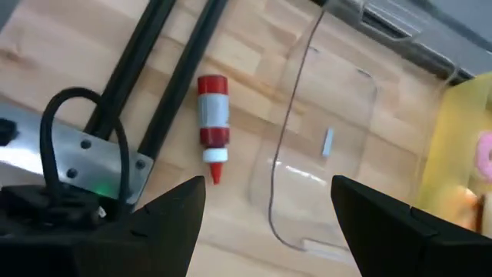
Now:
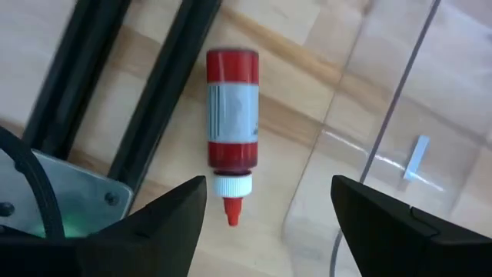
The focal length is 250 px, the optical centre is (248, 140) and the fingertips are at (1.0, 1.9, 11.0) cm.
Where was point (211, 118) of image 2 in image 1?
[202, 114]
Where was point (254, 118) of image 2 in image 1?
[226, 114]
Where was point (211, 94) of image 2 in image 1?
[200, 101]
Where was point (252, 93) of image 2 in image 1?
[224, 99]
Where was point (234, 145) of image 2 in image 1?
[215, 129]
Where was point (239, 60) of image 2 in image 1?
[216, 80]
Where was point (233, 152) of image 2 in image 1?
[214, 133]
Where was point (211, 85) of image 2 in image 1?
[200, 96]
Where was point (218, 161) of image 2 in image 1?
[205, 140]
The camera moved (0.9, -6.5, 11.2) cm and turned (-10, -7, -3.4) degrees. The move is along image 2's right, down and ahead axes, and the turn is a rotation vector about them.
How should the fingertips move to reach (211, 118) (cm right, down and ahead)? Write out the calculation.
Match in image 1: (202, 114)
Lens distortion: small
Without the rotation = (202, 114) rotated by (10, 7, 3.4) degrees = (235, 67)
Shift in y = 67 - 118 = -51 px
Pixels from centre = 67 - 140 = -73 px
Depth = (focal length · move down - pixels from centre · move ahead) / shift = (250 · (-6.5) - (-73) · 11.2) / (-51) = (-1625 - (-817.6)) / (-51) = -807.4 / (-51) = 15.8 cm
Right of the camera = (x - centre x) · depth / focal length = (211 - 248) · 15.8 / 250 = -2.3 cm
Down from the camera = (y - centre y) · depth / focal length = (118 - 140) · 15.8 / 250 = -1.4 cm
Offset = (right, down, depth) - fingertips = (-2.3, -1.4, 15.8) - (1.0, 1.9, 11.0) = (-3.3, -3.3, 4.8) cm
If I closed now, would that point be between the fingertips? no
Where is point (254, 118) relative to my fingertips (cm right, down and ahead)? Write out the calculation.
Match in image 1: (226, 114)
Lens distortion: small
Without the rotation = (226, 114) rotated by (10, 7, 3.4) degrees = (259, 68)
Shift in y = 68 - 118 = -50 px
Pixels from centre = 68 - 140 = -72 px
Depth = (focal length · move down - pixels from centre · move ahead) / shift = (250 · (-6.5) - (-72) · 11.2) / (-50) = (-1625 - (-806.4)) / (-50) = -818.6 / (-50) = 16.4 cm
Right of the camera = (x - centre x) · depth / focal length = (254 - 248) · 16.4 / 250 = 0.4 cm
Down from the camera = (y - centre y) · depth / focal length = (118 - 140) · 16.4 / 250 = -1.4 cm
Offset = (right, down, depth) - fingertips = (0.4, -1.4, 16.4) - (1.0, 1.9, 11.0) = (-0.6, -3.3, 5.4) cm
If I closed now, would that point be between the fingertips? no
